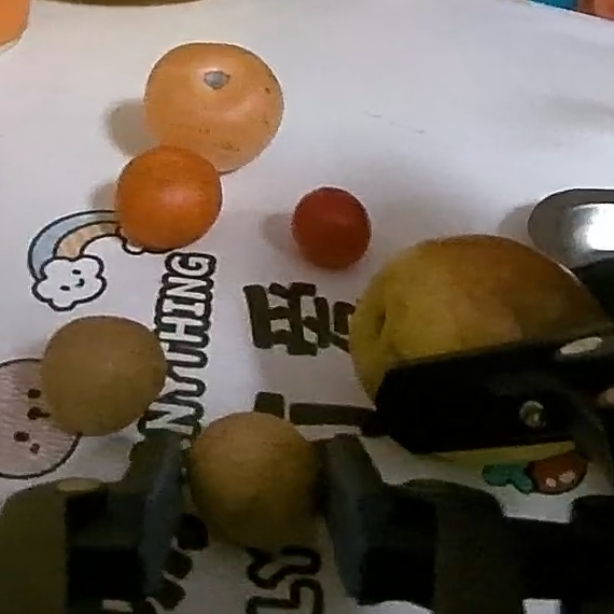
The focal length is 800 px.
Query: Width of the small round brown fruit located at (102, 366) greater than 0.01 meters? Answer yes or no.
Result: Yes.
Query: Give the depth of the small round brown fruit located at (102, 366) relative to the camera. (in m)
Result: 0.170
